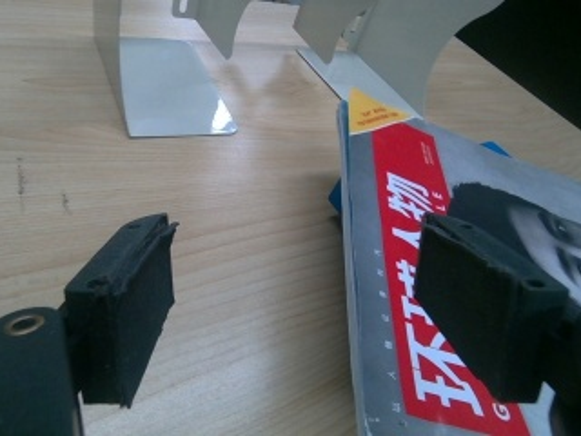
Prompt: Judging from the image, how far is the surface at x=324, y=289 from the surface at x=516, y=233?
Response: 4.5 in

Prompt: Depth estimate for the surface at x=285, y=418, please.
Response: 7.0 in

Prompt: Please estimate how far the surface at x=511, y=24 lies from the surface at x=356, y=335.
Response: 54.3 in

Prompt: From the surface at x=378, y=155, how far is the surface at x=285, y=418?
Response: 5.8 in

